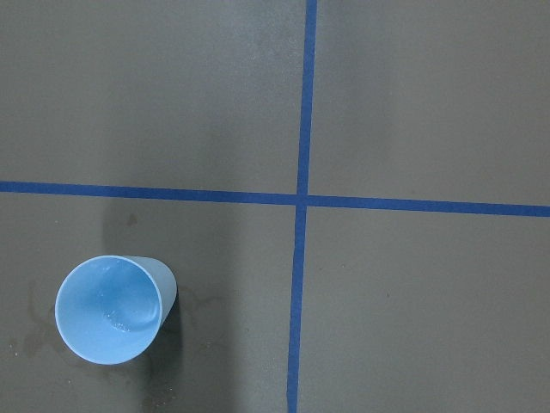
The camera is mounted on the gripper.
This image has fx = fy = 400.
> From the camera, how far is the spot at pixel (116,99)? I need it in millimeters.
Approx. 364 mm.
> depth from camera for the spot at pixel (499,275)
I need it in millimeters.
Approx. 360 mm.
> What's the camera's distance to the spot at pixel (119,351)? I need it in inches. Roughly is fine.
Approx. 12 in.
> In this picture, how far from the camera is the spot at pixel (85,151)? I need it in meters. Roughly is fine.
Approx. 0.36 m.
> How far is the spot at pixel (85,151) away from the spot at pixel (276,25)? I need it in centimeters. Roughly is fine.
Approx. 21 cm.
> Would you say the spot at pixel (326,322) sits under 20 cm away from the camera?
No.
